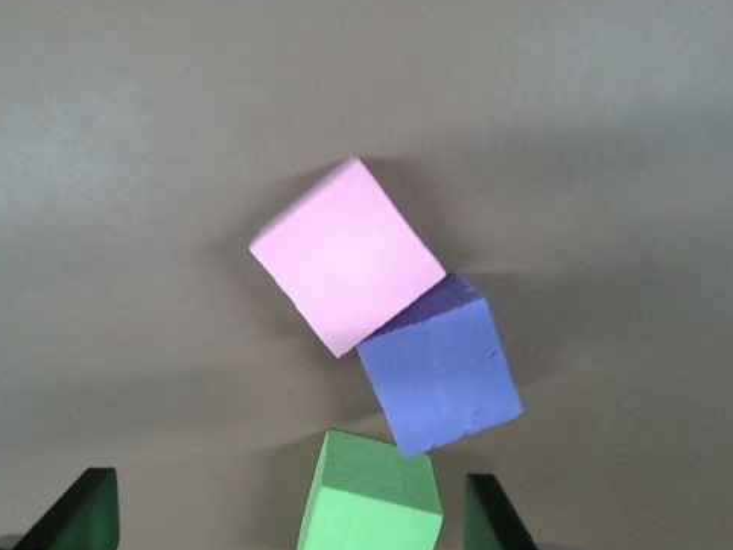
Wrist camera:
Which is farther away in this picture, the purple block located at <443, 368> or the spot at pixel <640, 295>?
spot at pixel <640, 295>
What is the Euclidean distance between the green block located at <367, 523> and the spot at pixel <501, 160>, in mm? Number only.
190
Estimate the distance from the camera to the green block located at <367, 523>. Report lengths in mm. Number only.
278
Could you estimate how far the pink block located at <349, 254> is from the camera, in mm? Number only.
248
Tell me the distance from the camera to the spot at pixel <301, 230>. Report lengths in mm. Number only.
245
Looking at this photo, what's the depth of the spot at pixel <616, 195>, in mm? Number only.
310
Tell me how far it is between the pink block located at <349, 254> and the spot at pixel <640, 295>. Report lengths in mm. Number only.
171
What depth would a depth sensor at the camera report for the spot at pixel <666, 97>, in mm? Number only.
301
